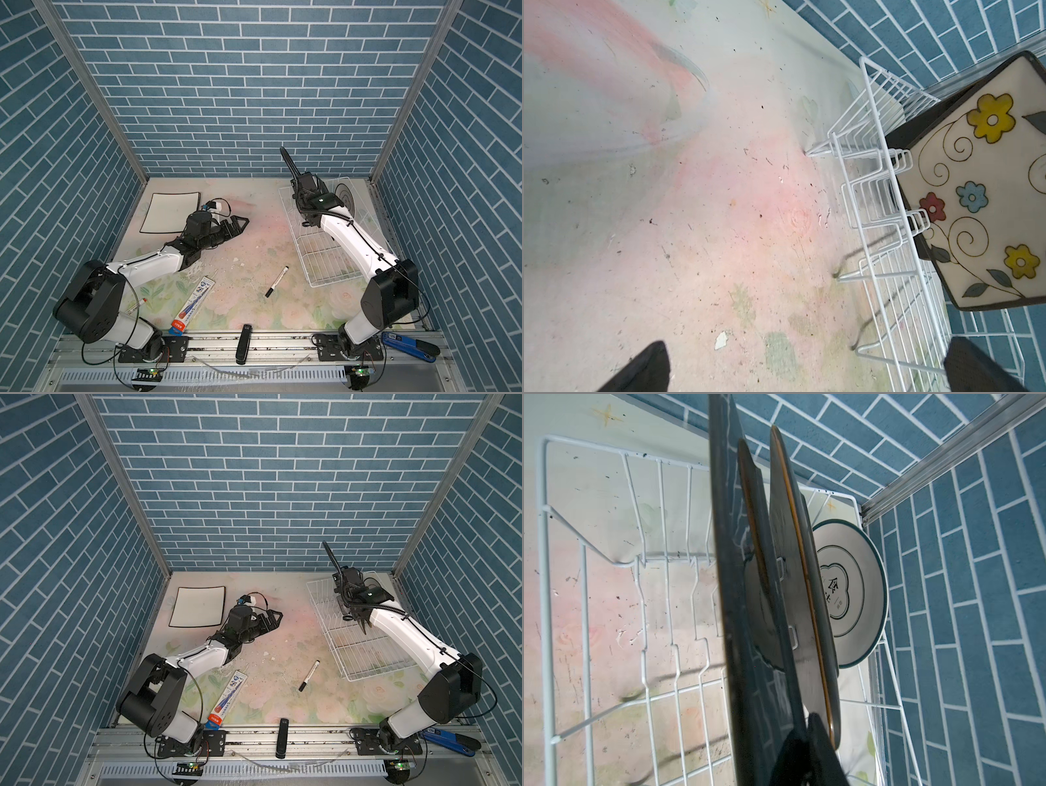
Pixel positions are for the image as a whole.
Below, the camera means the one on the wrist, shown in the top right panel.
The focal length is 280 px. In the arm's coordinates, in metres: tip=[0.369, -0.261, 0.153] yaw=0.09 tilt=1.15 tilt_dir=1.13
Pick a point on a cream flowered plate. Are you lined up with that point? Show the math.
Cream flowered plate: at (1004, 191)
Where the gripper would land if lowered vertically: (631, 343)
Offset right in the picture ≈ 0.298 m
Offset up in the picture ≈ 0.140 m
Picture right, in the arm's axes = (cos(yaw), sin(yaw)) = (cos(0.09), sin(0.09)) = (0.996, 0.090)
Picture up, in the arm's axes = (-sin(yaw), cos(yaw)) = (-0.090, 0.996)
Move = offset right * picture right + offset up * picture up = 0.298 * (0.996, 0.090) + 0.140 * (-0.090, 0.996) = (0.284, 0.166) m
Goal = tip + move = (0.369, -0.261) + (0.284, 0.166) = (0.653, -0.095) m
Length of the move = sqrt(0.284^2 + 0.166^2) = 0.329 m
Lined up (within 0.02 m)? 0.329 >= 0.02, so no
